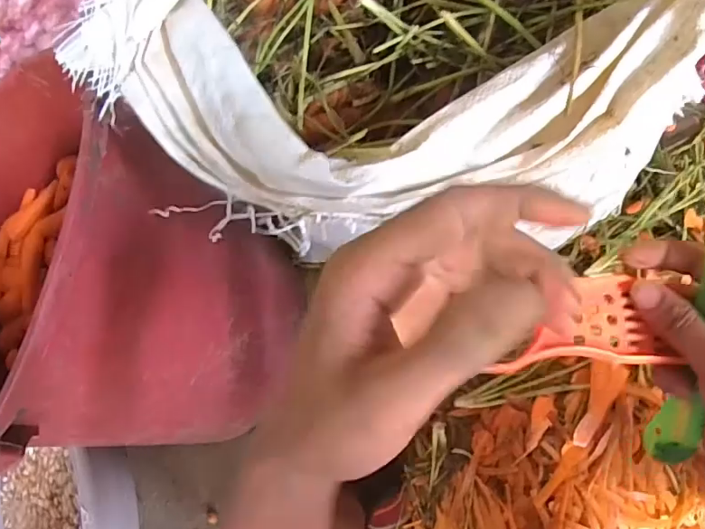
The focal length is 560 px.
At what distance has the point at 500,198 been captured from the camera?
177 mm

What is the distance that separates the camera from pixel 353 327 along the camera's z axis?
0.600 ft

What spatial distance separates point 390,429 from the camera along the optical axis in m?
0.171

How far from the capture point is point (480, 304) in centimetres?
16.0

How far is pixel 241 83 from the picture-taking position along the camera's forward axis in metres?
0.359

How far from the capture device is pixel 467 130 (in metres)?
0.316

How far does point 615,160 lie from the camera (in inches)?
16.88

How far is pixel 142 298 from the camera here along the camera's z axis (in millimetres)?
517

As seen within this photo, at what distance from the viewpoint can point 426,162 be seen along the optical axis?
318 millimetres
